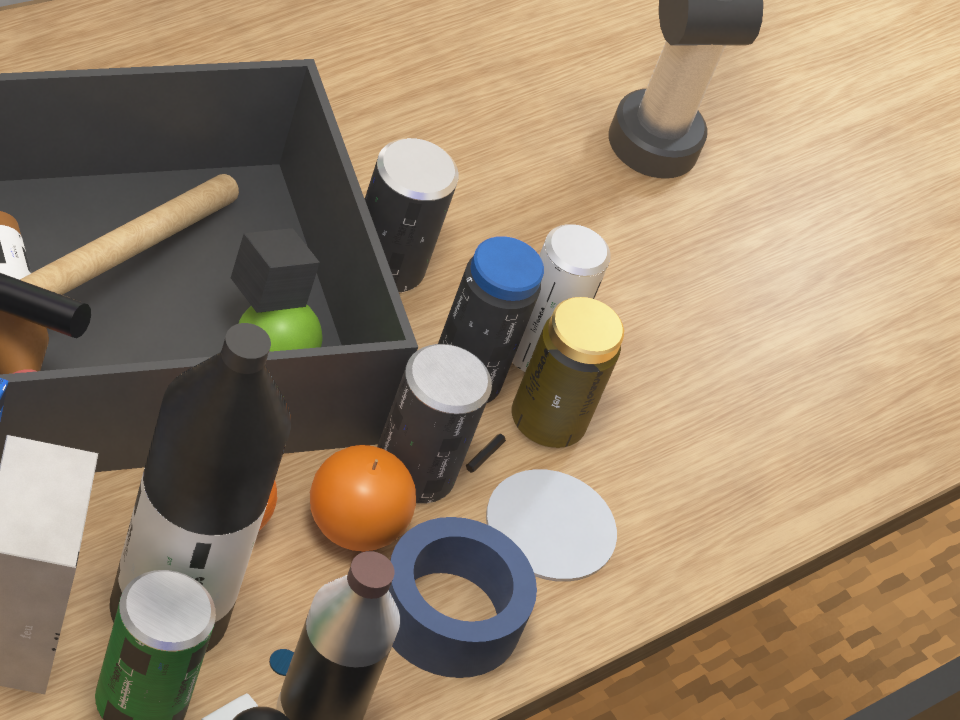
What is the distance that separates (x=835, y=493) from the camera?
2372 millimetres

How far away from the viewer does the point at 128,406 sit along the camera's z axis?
2151 mm

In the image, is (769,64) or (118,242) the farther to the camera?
(769,64)

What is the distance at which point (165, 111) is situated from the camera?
7.721 ft

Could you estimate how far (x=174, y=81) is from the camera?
232.8cm

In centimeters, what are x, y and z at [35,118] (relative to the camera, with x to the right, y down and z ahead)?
(-35.0, -19.0, 231.4)

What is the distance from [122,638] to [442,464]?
33.1 centimetres

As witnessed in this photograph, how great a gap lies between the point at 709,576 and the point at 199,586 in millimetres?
461

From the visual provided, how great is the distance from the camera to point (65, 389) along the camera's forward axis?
2.112m

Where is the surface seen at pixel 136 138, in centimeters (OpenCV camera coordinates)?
(-27.7, -17.8, 236.9)

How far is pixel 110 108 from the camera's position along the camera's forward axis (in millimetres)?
2331

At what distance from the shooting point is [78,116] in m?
2.327

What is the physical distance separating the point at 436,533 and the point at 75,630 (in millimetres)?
276

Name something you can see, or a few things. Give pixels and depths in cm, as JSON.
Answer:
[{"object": "coin", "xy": [281, 661], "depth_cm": 213.5}, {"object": "coaster", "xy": [554, 523], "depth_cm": 227.6}]

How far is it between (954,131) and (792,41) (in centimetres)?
17.0

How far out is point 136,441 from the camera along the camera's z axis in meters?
2.188

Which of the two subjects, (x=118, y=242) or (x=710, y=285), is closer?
(x=118, y=242)

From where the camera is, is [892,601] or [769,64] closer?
[769,64]
